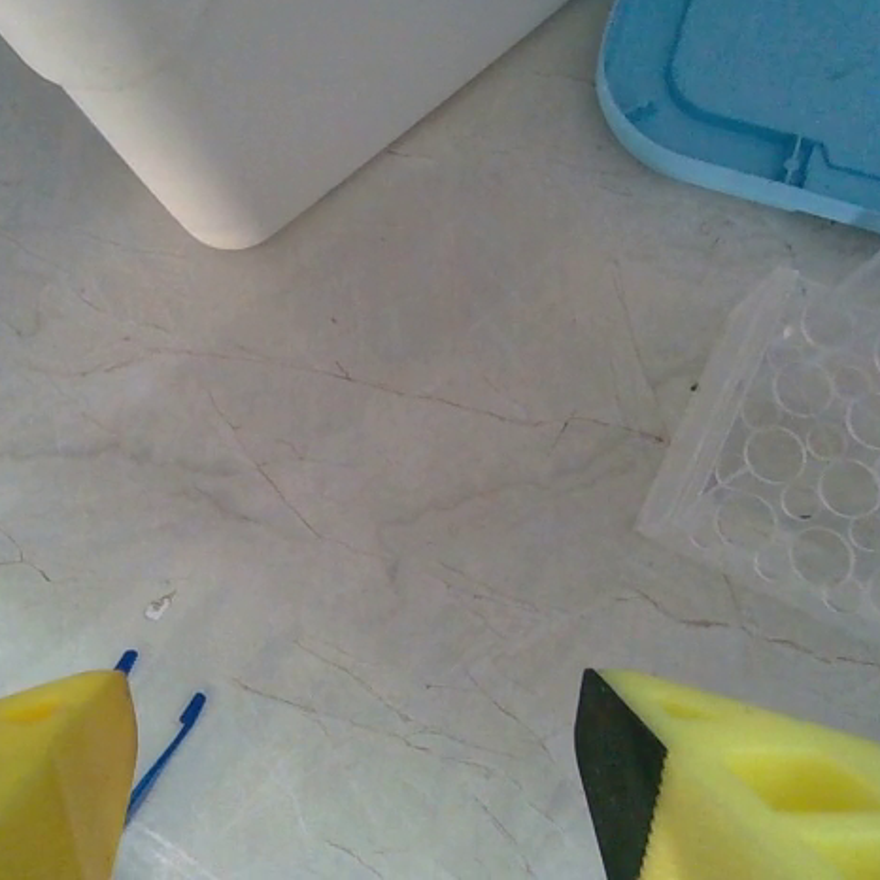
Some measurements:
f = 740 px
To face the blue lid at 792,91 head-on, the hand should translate 139 mm to the right and 66 mm up.
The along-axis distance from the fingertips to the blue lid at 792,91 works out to 189 mm.
